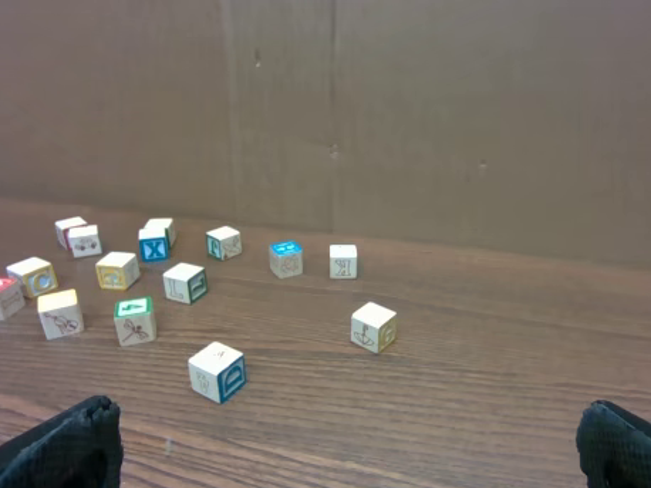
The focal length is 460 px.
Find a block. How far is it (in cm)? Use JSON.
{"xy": [216, 367], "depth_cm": 34.2}
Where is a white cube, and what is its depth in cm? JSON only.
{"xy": [374, 322], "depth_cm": 40.1}
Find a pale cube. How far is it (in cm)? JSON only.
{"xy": [30, 271], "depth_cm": 46.6}
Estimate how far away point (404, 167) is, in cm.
59.9
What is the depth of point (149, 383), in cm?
36.8
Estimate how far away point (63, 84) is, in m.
0.665
